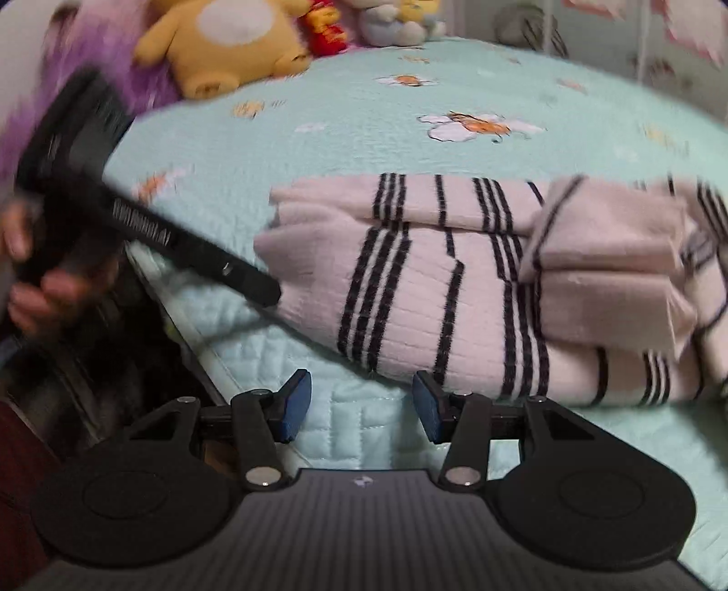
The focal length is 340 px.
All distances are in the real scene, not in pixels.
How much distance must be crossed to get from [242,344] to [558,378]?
7.90 inches

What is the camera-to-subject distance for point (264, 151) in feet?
1.478

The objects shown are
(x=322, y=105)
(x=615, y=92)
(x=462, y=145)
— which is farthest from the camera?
(x=615, y=92)

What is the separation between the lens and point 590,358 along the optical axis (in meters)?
0.165

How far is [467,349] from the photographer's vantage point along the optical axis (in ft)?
0.572

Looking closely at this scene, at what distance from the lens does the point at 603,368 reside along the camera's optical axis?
6.31 inches

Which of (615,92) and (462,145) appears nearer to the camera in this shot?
(462,145)

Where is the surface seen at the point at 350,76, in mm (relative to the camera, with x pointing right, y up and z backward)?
(-43, 582, -758)

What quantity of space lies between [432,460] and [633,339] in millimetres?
130

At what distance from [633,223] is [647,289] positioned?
0.055 m

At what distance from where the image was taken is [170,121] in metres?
0.691

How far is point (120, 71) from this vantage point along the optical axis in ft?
2.035

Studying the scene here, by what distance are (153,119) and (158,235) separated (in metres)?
0.854

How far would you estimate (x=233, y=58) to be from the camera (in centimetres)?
73.8

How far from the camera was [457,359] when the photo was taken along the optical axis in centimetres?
17.2

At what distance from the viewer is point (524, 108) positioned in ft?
1.723

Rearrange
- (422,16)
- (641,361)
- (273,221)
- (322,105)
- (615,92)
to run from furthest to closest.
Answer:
(422,16) > (615,92) > (322,105) > (273,221) > (641,361)

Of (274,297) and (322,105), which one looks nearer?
(274,297)

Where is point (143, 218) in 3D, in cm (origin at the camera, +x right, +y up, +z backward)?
(-12.7, 4.4, -15.9)

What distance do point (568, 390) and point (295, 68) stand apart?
1.083 meters

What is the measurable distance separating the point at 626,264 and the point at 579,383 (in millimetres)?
73

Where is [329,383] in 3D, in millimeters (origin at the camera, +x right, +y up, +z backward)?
(-22, -51, -195)

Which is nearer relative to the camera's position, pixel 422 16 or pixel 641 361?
pixel 641 361
